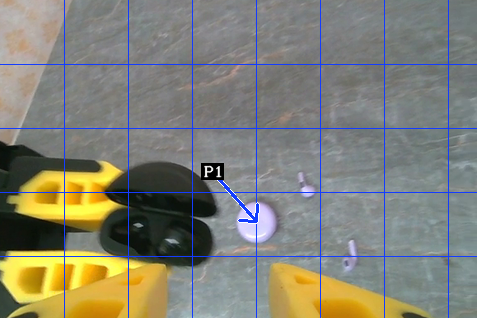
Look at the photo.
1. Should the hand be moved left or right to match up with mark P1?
right
